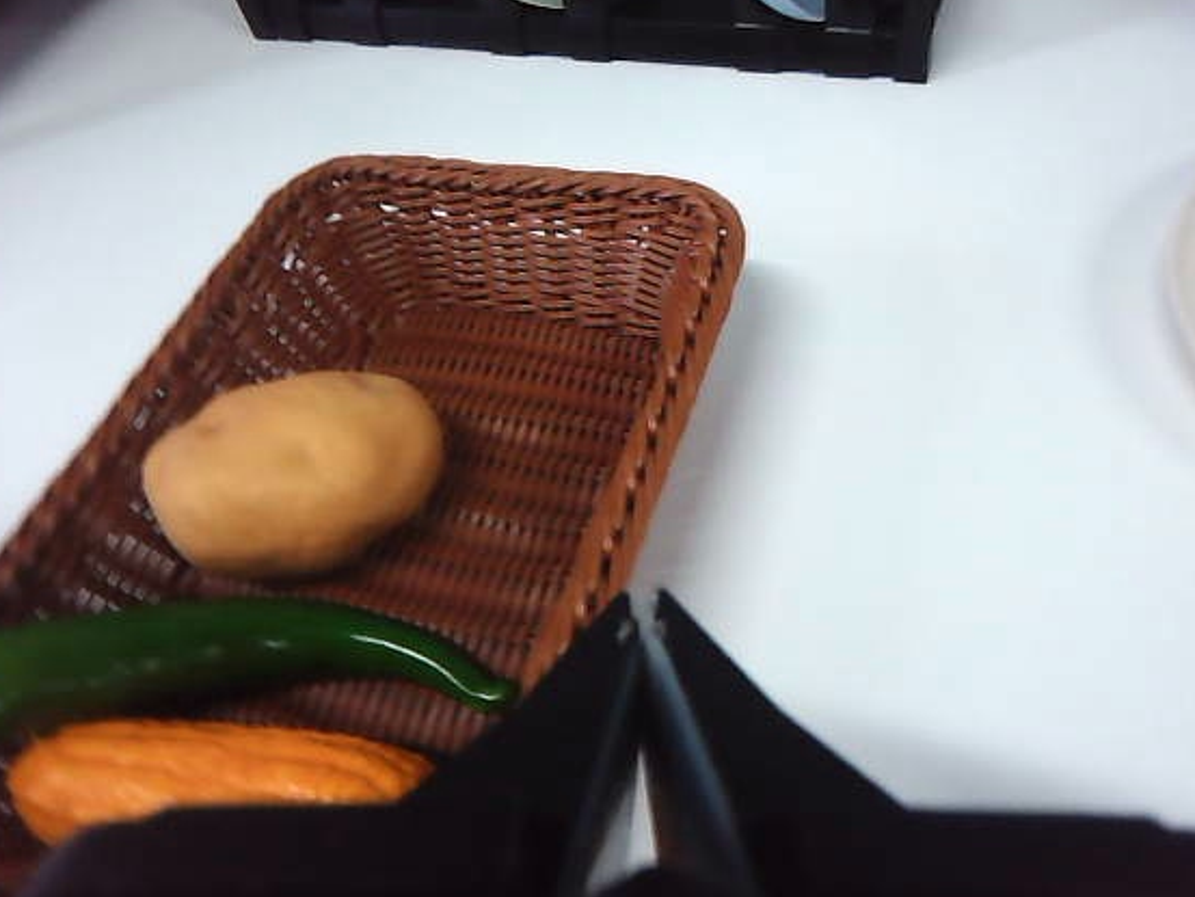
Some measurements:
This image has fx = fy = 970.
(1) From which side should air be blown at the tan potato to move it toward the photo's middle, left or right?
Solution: left
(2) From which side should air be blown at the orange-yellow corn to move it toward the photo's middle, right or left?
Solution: left
